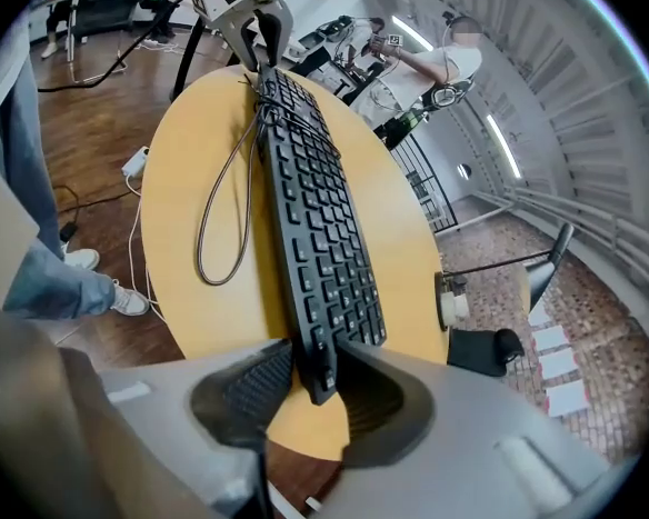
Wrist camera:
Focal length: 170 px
camera to point column 223, row 147 distance pls
(in centimetres) Roughly is fine.
12 centimeters
Give the depth of the keyboard at column 313, row 209 relative to the camera. (in centimetres) Roughly is fine. It may not be in the frame, in which case answer "none".
15 centimeters
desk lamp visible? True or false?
False
